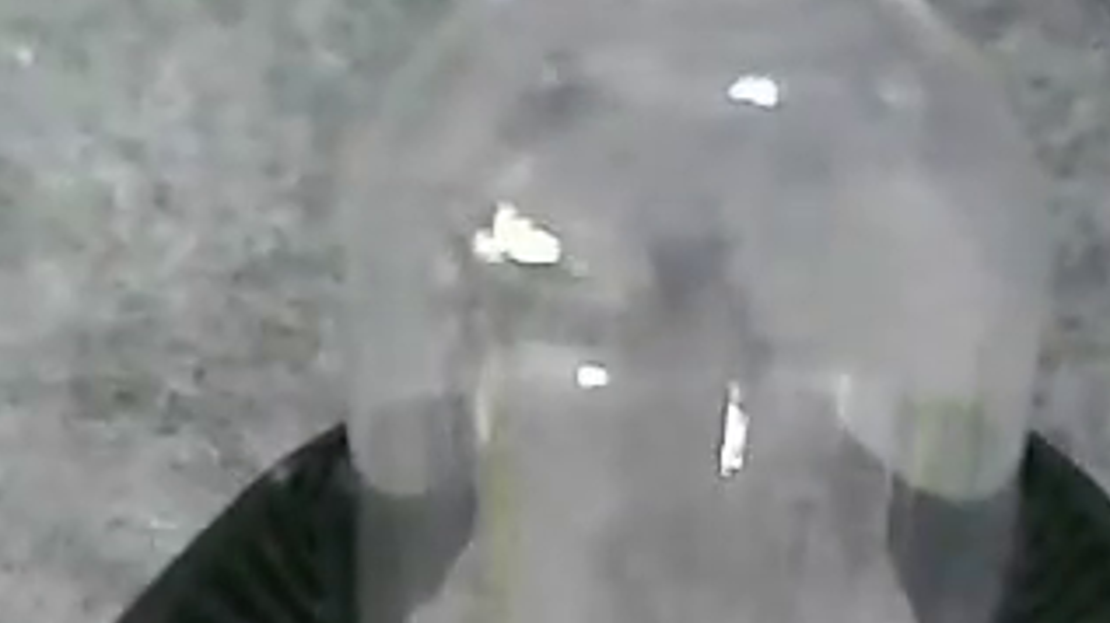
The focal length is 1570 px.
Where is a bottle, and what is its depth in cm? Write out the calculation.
Pixel: (698, 211)
Edges: (348, 358), (1034, 358)
Span in pixels = 1034 − 348 = 686 px
Real span ≈ 5.2 cm
Distance from the camera = focal length × real span / span in pixels = 1570 × 5.2 / 686 = 11.9 cm
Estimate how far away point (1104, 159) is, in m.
0.122
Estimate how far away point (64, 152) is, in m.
0.119
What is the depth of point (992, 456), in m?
0.121
